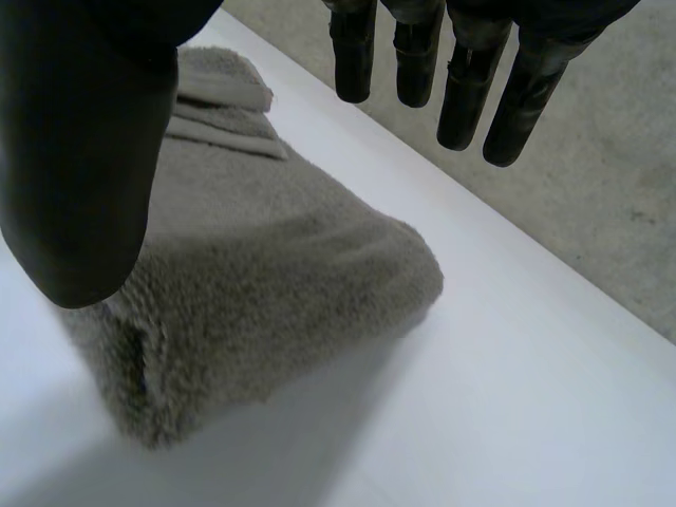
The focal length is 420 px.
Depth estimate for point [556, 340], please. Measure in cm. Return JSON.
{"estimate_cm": 41.7}
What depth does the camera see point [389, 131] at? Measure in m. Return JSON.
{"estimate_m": 0.689}
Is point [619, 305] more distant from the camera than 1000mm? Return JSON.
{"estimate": false}
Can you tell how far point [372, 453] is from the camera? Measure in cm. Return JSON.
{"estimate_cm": 24.8}
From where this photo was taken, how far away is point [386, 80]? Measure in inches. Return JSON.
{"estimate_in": 26.5}
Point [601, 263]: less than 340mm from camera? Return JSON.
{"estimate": false}
